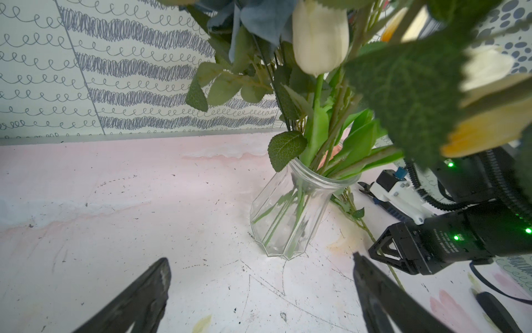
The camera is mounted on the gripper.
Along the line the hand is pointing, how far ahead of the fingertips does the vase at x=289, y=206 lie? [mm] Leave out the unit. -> 136
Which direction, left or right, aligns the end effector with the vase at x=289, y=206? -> right
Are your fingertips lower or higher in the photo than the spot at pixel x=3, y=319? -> higher
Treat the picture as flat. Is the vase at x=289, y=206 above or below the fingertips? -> above
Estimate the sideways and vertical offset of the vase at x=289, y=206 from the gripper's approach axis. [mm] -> 36 to the right, 74 down
